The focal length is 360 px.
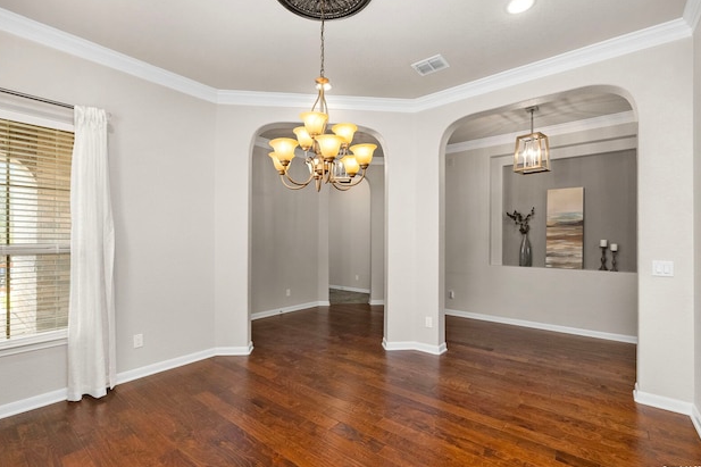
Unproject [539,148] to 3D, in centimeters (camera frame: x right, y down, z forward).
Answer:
(218, -99, 416)

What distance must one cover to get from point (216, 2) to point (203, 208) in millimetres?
2006

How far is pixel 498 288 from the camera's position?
5.54m

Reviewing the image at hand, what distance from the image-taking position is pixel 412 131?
416cm

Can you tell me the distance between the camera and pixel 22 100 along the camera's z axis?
2.60 metres

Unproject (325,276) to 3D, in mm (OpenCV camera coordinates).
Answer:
(-477, 825, 6788)

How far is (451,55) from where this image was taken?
10.2ft

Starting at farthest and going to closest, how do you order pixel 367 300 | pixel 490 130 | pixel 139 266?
1. pixel 367 300
2. pixel 490 130
3. pixel 139 266

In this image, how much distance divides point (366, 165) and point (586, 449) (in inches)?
90.9

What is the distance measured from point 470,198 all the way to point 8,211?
558cm

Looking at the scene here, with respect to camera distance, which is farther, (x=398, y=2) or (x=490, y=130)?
(x=490, y=130)

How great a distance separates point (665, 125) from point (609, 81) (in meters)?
0.56

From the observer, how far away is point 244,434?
2.35 meters

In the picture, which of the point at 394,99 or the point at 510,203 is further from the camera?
the point at 510,203

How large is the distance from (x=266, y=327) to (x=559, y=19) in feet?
15.4

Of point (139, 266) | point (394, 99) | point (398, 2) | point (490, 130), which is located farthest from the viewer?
point (490, 130)

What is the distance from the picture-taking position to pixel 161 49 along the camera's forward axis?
3.01m

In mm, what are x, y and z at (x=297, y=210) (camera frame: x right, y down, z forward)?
(-954, -405, 6357)

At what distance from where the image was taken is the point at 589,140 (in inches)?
188

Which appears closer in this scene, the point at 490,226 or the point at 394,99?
the point at 394,99

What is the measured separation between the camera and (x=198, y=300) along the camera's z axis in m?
3.75

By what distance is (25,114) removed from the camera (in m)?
2.64

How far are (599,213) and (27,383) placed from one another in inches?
263
